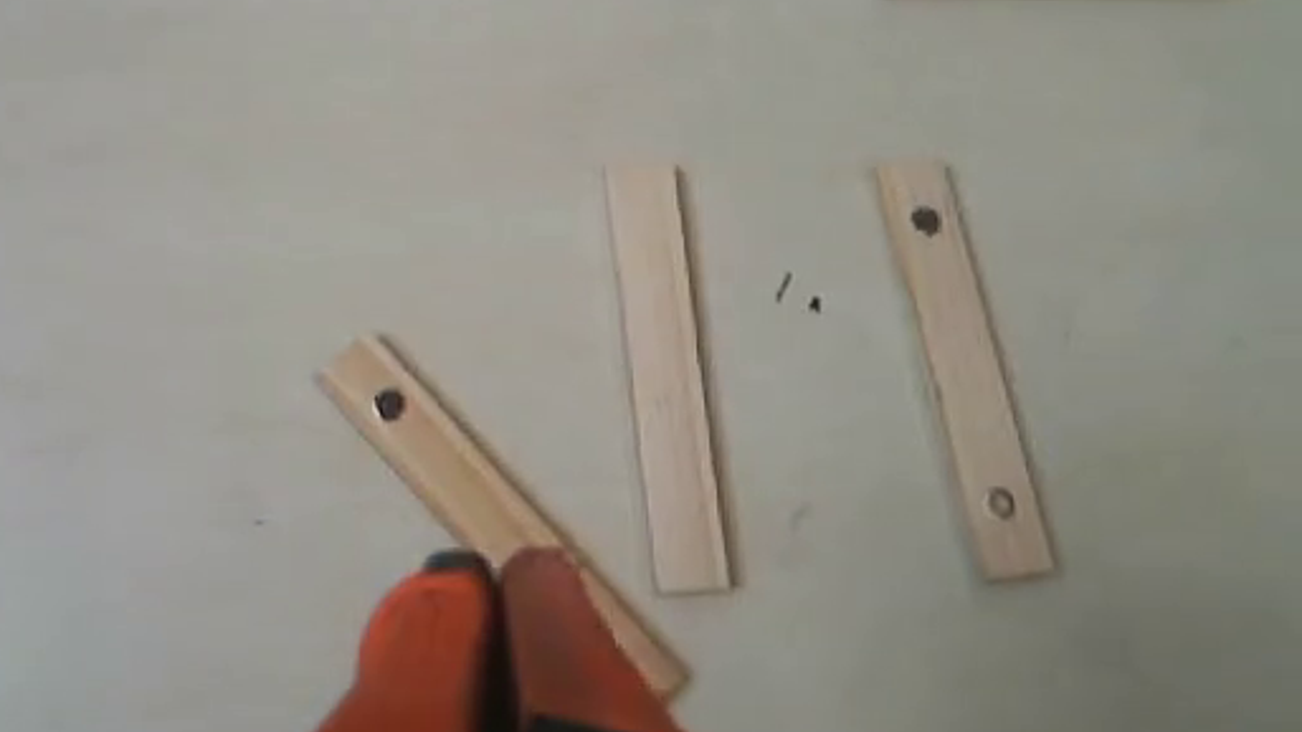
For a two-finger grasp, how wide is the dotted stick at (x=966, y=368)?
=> 0.8in
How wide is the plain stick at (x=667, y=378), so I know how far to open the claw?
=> 0.8in
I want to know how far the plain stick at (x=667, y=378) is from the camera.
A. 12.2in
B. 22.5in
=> A
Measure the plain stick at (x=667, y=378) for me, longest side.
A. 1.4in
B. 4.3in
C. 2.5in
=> B
